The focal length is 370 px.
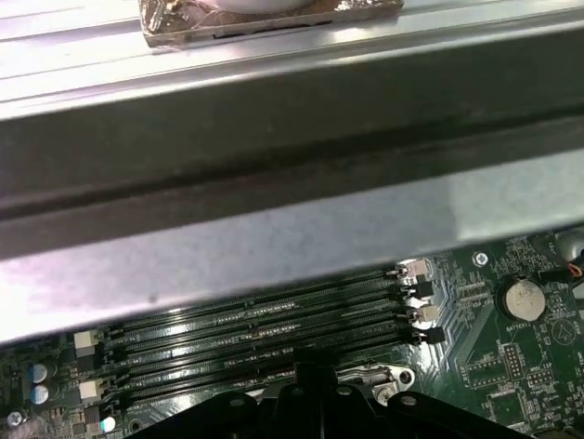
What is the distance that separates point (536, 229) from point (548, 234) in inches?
2.82

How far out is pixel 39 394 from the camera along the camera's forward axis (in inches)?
6.21

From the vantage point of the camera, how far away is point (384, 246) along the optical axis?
0.13 metres

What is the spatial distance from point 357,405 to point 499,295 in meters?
0.12

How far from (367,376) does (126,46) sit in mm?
230

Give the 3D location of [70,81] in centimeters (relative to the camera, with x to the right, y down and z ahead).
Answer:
(-13.0, -8.1, 21.4)

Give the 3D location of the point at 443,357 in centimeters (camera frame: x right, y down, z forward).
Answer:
(7.4, 6.8, 17.8)

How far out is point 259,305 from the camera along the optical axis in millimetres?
176

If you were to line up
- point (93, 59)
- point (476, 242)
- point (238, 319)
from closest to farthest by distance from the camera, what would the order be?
point (476, 242) → point (238, 319) → point (93, 59)

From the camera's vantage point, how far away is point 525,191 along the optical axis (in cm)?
14.1

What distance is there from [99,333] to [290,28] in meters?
0.20

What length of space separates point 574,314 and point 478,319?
0.167 feet

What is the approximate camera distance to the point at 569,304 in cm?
18.6

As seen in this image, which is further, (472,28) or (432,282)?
(472,28)

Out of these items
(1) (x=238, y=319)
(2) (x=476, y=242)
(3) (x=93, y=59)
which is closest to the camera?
(2) (x=476, y=242)

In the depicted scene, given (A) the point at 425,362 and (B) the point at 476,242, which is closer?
(B) the point at 476,242

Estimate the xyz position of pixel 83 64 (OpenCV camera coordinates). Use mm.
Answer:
(-124, -92, 218)

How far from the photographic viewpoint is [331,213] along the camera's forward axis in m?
0.14

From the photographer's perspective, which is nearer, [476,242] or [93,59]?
[476,242]

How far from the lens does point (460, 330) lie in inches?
7.12

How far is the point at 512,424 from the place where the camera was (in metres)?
0.17

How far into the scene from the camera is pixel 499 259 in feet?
0.62

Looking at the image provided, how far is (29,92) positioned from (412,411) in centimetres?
24.9
